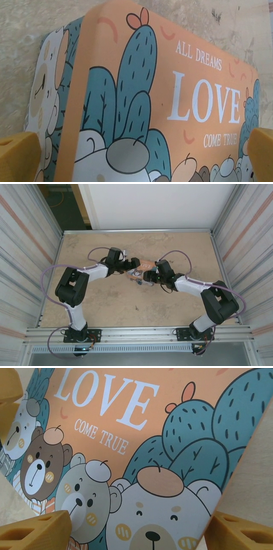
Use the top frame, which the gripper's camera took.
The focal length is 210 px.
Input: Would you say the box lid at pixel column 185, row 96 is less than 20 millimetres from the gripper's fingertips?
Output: No.
